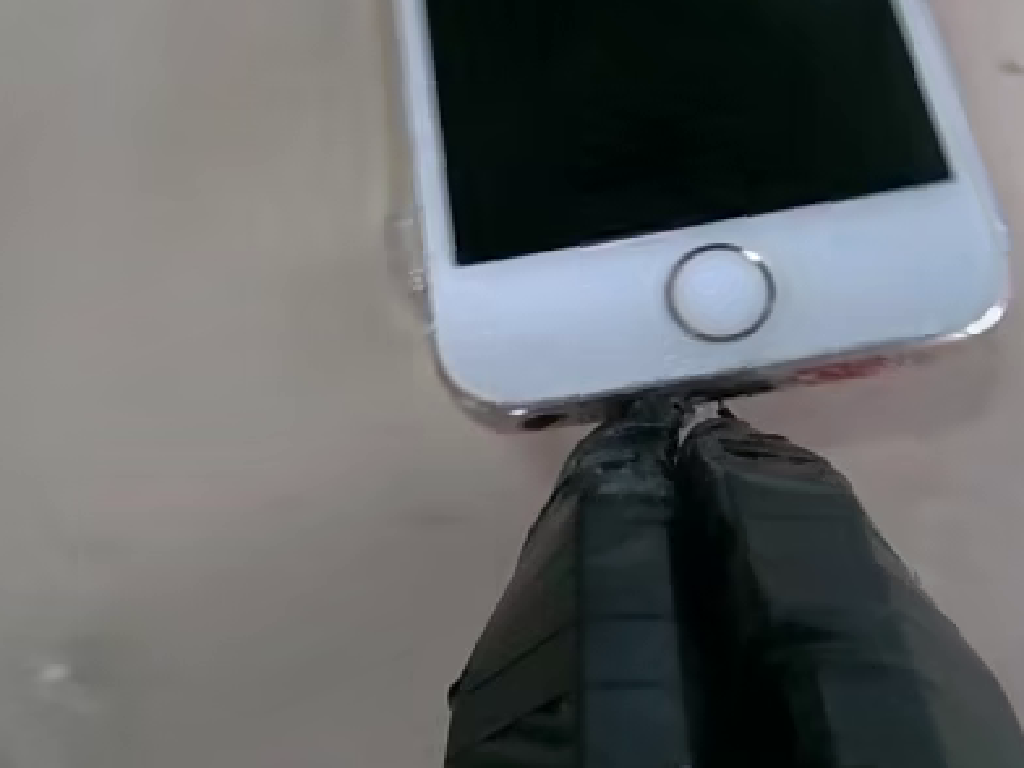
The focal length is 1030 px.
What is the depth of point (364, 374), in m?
0.112
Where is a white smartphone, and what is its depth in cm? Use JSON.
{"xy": [698, 173], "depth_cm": 11.1}
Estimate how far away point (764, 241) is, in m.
0.108
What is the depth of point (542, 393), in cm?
10.6
